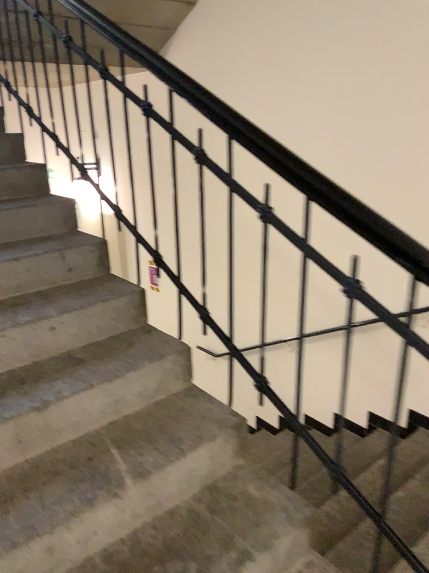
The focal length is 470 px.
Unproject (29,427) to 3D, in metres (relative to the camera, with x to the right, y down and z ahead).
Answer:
(-0.55, 0.44, 1.41)

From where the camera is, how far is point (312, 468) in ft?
9.94

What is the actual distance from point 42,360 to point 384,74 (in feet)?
8.40

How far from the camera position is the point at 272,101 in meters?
3.61

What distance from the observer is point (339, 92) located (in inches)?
124

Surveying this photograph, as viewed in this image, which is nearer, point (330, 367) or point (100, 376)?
point (100, 376)

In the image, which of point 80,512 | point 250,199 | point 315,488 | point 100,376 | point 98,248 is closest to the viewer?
point 80,512

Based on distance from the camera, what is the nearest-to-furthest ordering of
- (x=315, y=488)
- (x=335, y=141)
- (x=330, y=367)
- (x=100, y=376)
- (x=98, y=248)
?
(x=100, y=376) → (x=98, y=248) → (x=315, y=488) → (x=335, y=141) → (x=330, y=367)

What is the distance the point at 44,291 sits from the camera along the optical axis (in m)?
1.93

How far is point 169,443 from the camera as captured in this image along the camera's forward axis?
1.44m

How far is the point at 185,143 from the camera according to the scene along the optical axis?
56.1 inches

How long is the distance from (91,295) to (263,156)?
93cm

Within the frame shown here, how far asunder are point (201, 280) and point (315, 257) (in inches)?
21.3

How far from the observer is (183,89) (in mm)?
1521

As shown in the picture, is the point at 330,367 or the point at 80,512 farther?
the point at 330,367

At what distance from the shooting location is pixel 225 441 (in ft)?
5.02

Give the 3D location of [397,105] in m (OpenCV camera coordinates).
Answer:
(1.11, -1.06, 2.85)

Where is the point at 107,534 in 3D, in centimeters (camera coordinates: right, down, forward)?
(-29, 69, 128)

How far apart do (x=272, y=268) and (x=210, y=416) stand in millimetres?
2332

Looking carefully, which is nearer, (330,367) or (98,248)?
(98,248)

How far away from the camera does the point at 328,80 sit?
3195 millimetres

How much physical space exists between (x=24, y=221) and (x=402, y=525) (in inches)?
90.3

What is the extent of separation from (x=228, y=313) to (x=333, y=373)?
7.76ft
